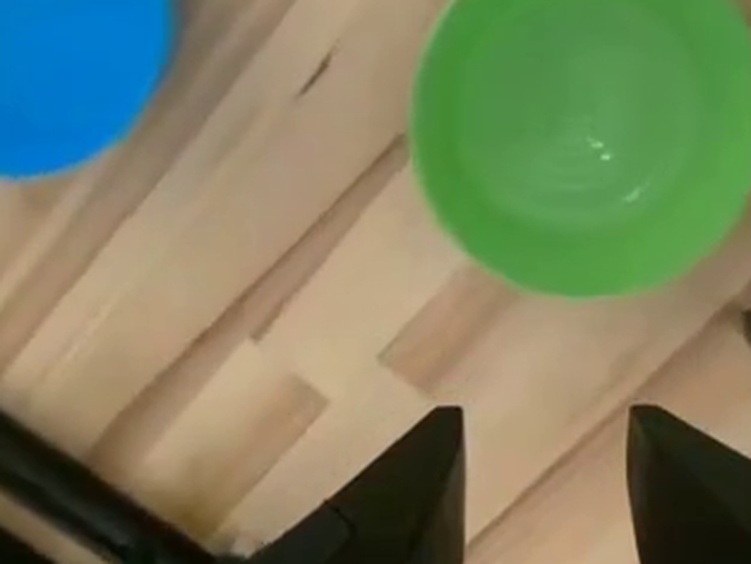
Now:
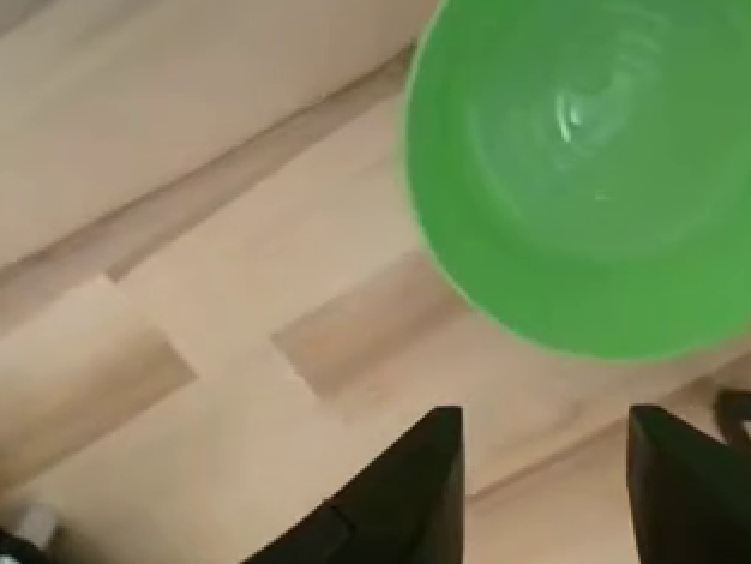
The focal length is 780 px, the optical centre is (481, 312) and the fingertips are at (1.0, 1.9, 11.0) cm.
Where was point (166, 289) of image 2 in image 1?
[294, 339]
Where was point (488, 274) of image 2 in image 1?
[520, 261]
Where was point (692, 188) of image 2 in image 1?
[653, 155]
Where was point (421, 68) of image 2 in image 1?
[417, 126]
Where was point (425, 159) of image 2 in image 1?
[446, 194]
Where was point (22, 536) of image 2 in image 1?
[234, 558]
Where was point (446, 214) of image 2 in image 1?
[476, 228]
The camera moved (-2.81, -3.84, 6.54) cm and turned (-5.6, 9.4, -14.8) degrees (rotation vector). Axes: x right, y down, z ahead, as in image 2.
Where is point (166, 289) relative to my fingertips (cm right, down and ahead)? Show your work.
Same point in image 1: (294, 339)
Lens distortion: small
Corrected for the turn = (294, 339) rotated by (5.6, -9.4, 14.8) degrees = (161, 194)
Shift in y = 194 - 289 = -95 px
Pixels from centre = 194 - 312 = -118 px
Depth = (focal length · move down - pixels from centre · move ahead) / shift = (780 · (-3.84) - (-118) · 6.54) / (-95) = (-2995.2 - (-771.72)) / (-95) = -2223.48 / (-95) = 23.4 cm
Right of the camera = (x - centre x) · depth / focal length = (166 - 481) · 23.4 / 780 = -9.4 cm
Down from the camera = (y - centre y) · depth / focal length = (289 - 312) · 23.4 / 780 = -0.7 cm
From the fingertips = (right, down, depth) - fingertips = (-9.4, -0.7, 23.4) - (1.0, 1.9, 11.0) = (-10.4, -2.6, 12.4) cm
If I closed now, would that point be between the fingertips? no
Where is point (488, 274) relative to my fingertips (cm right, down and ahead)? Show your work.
Same point in image 1: (520, 261)
Lens distortion: small
Corrected for the turn = (520, 261) rotated by (5.6, -9.4, 14.8) degrees = (415, 179)
Shift in y = 179 - 274 = -95 px
Pixels from centre = 179 - 312 = -133 px
Depth = (focal length · move down - pixels from centre · move ahead) / shift = (780 · (-3.84) - (-133) · 6.54) / (-95) = (-2995.2 - (-869.82)) / (-95) = -2125.38 / (-95) = 22.4 cm
Right of the camera = (x - centre x) · depth / focal length = (488 - 481) · 22.4 / 780 = 0.2 cm
Down from the camera = (y - centre y) · depth / focal length = (274 - 312) · 22.4 / 780 = -1.1 cm
From the fingertips = (right, down, depth) - fingertips = (0.2, -1.1, 22.4) - (1.0, 1.9, 11.0) = (-0.8, -3.0, 11.4) cm
If I closed now, would that point be between the fingertips? no
